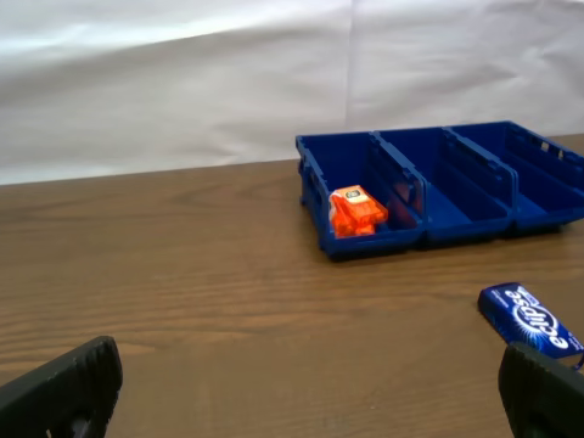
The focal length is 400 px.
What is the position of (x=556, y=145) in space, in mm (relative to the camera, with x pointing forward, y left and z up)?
(435, -299, 83)

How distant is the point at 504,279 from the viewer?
0.372 metres

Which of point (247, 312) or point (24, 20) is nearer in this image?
point (247, 312)

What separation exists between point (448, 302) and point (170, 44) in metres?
0.451

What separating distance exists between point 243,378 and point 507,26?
602 mm

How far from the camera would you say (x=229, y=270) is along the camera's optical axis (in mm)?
395

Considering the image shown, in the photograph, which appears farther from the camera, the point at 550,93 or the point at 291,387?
the point at 550,93

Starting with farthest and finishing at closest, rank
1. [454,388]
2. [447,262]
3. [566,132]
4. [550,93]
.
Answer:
[566,132]
[550,93]
[447,262]
[454,388]

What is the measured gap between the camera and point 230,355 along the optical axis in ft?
1.004

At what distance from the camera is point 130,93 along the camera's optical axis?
0.533m

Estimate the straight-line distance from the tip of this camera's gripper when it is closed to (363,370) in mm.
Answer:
217

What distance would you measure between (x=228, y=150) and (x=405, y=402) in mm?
433

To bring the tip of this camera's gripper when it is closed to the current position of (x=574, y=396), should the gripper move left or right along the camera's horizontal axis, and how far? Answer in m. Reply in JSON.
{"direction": "right", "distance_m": 0.046}

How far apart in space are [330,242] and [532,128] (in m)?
0.506

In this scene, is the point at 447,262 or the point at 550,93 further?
the point at 550,93

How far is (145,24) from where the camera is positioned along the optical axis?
1.625 ft

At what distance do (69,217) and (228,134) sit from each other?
0.235 m

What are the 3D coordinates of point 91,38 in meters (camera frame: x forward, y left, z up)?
(0.495, 0.249, 0.225)

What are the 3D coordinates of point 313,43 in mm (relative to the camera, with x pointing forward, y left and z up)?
(532, -29, 238)

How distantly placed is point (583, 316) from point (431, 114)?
1.256 ft

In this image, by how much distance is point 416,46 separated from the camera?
55.9 centimetres

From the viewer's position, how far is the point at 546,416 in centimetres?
7.1

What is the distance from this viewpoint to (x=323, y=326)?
330mm

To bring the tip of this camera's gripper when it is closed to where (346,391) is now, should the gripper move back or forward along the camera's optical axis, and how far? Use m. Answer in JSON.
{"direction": "forward", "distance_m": 0.181}

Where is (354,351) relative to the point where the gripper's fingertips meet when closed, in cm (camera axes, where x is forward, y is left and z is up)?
(21.2, -4.7, -6.8)

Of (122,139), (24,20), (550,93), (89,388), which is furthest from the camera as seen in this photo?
(550,93)

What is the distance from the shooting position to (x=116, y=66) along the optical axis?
514 millimetres
